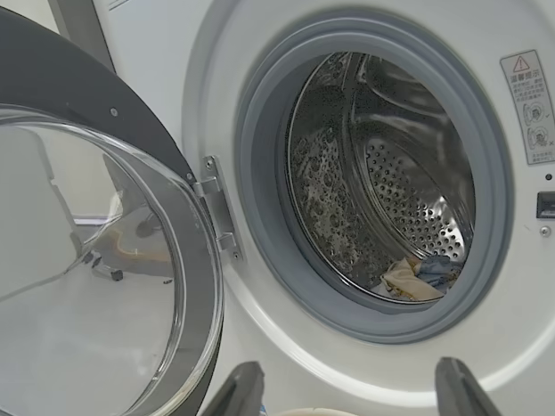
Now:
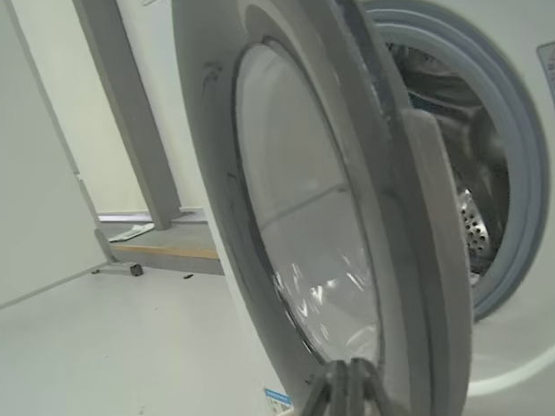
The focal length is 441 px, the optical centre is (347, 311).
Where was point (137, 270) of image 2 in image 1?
[118, 275]
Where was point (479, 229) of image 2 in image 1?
[454, 235]
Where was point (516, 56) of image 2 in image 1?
[479, 68]
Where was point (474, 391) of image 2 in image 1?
hidden
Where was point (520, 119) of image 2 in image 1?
[485, 131]
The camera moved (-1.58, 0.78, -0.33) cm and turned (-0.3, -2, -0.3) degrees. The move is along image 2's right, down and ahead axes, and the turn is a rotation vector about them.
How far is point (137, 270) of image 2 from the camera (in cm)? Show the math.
Same point in image 1: (118, 275)
Lens distortion: small
Without the rotation = (118, 275) rotated by (0.3, 2, 0.3) degrees = (137, 272)
Parallax in y = 272 − 270 = 2 px, too small to triangulate
Depth ≈ 214.3 cm
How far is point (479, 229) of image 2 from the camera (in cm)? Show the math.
Same point in image 1: (454, 235)
Lens distortion: small
Without the rotation = (454, 235) rotated by (0.3, 2, 0.3) degrees = (471, 233)
Parallax in x = 471 − 479 = -8 px, too small to triangulate
Depth ≈ 43.6 cm
